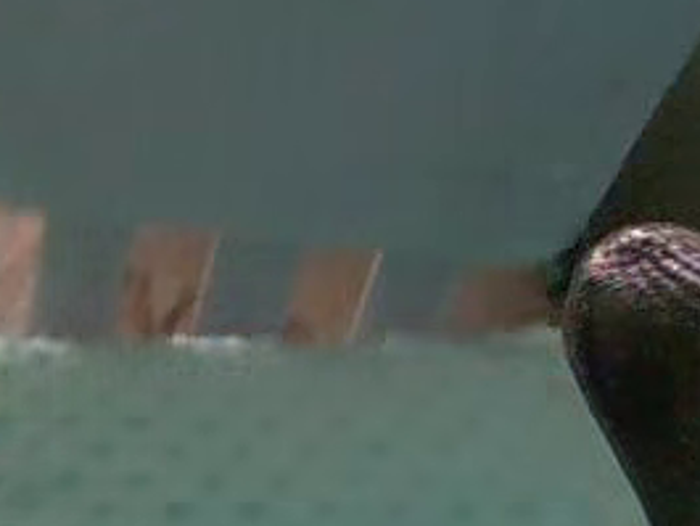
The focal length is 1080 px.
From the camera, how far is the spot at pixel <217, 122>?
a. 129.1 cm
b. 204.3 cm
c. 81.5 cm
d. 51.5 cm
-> d. 51.5 cm
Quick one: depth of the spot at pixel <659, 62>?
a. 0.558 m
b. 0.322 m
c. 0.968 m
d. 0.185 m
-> a. 0.558 m
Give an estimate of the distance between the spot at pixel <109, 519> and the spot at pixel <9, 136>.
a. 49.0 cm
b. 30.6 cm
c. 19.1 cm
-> c. 19.1 cm
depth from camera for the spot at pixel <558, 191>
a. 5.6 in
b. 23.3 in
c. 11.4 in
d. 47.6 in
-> b. 23.3 in
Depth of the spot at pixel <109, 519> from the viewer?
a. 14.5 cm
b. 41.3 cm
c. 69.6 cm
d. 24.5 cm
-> b. 41.3 cm
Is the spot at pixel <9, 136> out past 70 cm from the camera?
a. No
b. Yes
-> a. No
